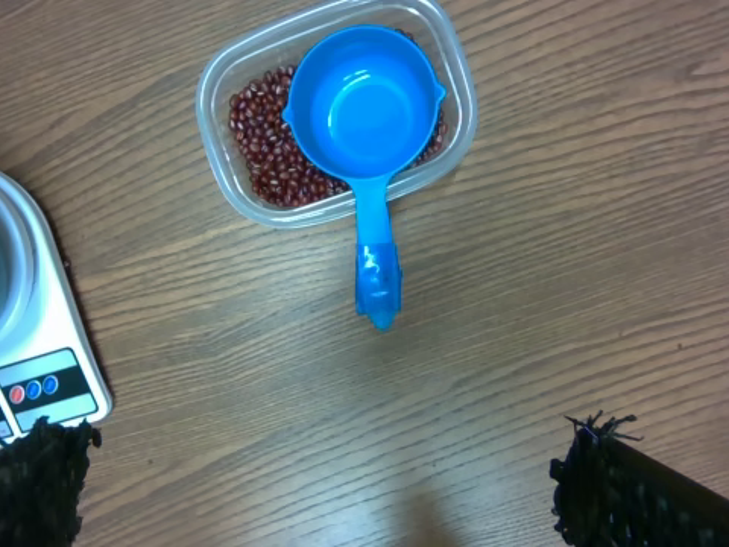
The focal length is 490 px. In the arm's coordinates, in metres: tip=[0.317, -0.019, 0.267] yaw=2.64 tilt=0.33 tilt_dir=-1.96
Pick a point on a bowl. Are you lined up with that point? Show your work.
Bowl: pixel (275, 46)
Going straight down, the gripper lands at: (346, 282)
Error right in the picture ≈ -0.043 m
Error up in the picture ≈ 0.150 m
Picture right, in the arm's axes = (cos(yaw), sin(yaw)) = (cos(2.64), sin(2.64)) = (-0.877, 0.481)
Picture up, in the arm's axes = (-sin(yaw), cos(yaw)) = (-0.481, -0.877)
Move = error right * picture right + error up * picture up = -0.043 * (-0.877, 0.481) + 0.150 * (-0.481, -0.877) = (-0.034, -0.152) m
Target = tip + move = (0.317, -0.019) + (-0.034, -0.152) = (0.283, -0.171) m
Distance to move = sqrt((-0.034)^2 + (-0.152)^2) = 0.156 m
Lined up (within 0.02 m)? 0.156 >= 0.02, so no
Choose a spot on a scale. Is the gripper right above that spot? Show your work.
Scale: pixel (28, 379)
Going straight down, the gripper lands at: (346, 282)
Error right in the picture ≈ -0.240 m
Error up in the picture ≈ -0.074 m
Picture right, in the arm's axes = (cos(yaw), sin(yaw)) = (cos(2.64), sin(2.64)) = (-0.877, 0.481)
Picture up, in the arm's axes = (-sin(yaw), cos(yaw)) = (-0.481, -0.877)
Move = error right * picture right + error up * picture up = -0.240 * (-0.877, 0.481) + (-0.074) * (-0.481, -0.877) = (0.246, -0.051) m
Target = tip + move = (0.317, -0.019) + (0.246, -0.051) = (0.563, -0.070) m
Distance to move = sqrt(0.246^2 + (-0.051)^2) = 0.251 m
Lined up (within 0.02 m)? 0.251 >= 0.02, so no
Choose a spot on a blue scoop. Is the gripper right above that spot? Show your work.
Blue scoop: pixel (366, 88)
Going straight down, the gripper lands at: (346, 282)
Error right in the picture ≈ 0.013 m
Error up in the picture ≈ 0.133 m
Picture right, in the arm's axes = (cos(yaw), sin(yaw)) = (cos(2.64), sin(2.64)) = (-0.877, 0.481)
Picture up, in the arm's axes = (-sin(yaw), cos(yaw)) = (-0.481, -0.877)
Move = error right * picture right + error up * picture up = 0.013 * (-0.877, 0.481) + 0.133 * (-0.481, -0.877) = (-0.075, -0.110) m
Target = tip + move = (0.317, -0.019) + (-0.075, -0.110) = (0.242, -0.129) m
Distance to move = sqrt((-0.075)^2 + (-0.110)^2) = 0.133 m
Lined up (within 0.02 m)? 0.133 >= 0.02, so no
